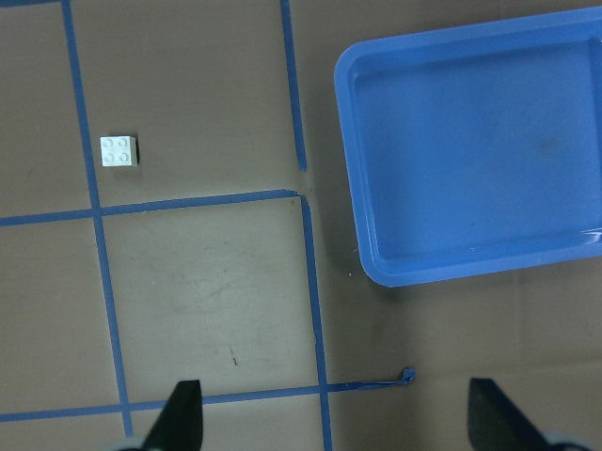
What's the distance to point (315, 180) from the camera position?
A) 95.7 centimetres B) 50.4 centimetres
B)
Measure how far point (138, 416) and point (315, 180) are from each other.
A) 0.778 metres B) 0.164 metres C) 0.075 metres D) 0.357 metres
D)
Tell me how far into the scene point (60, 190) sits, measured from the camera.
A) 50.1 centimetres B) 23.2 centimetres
A)
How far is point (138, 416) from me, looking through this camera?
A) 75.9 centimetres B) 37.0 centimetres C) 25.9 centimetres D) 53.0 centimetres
D)
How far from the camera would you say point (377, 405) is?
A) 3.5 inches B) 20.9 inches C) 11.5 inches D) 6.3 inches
B)
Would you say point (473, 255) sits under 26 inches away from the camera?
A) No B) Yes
B)
